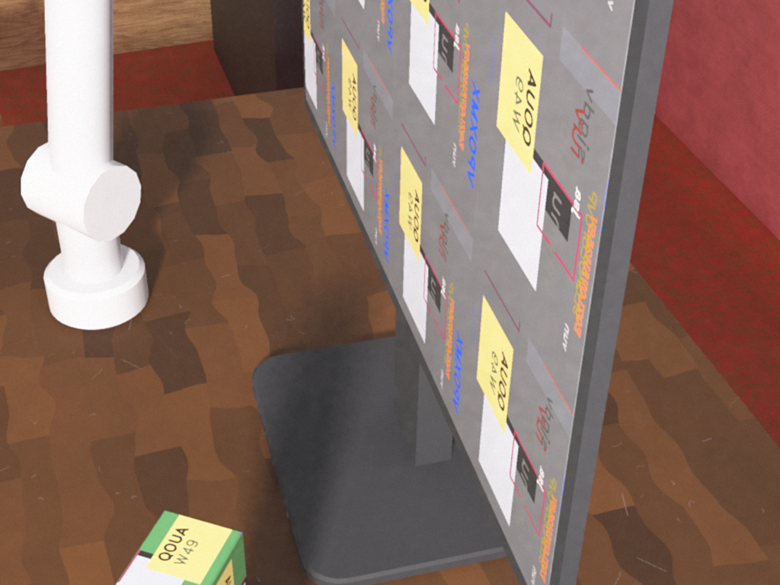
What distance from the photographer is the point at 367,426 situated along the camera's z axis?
837 millimetres

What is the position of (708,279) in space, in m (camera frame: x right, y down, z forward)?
(0.639, -0.027, 2.420)

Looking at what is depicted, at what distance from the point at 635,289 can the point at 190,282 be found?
0.363 meters

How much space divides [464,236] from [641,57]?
0.219 m

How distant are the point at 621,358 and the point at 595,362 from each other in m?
0.479

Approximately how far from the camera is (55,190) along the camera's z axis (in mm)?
870

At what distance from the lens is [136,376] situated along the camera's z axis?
2.920 ft

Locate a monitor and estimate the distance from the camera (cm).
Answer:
(477, 276), 57.1 cm

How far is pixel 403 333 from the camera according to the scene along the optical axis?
0.784 metres

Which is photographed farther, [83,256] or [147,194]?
[147,194]

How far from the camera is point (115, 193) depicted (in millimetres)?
881

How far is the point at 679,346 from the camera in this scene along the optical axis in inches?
36.54

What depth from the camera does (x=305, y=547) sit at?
75.0cm

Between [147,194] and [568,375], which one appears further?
[147,194]

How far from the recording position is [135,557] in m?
0.500

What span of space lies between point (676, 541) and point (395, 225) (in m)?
0.273

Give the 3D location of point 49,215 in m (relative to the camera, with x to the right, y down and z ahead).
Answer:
(-0.250, -0.057, 0.888)
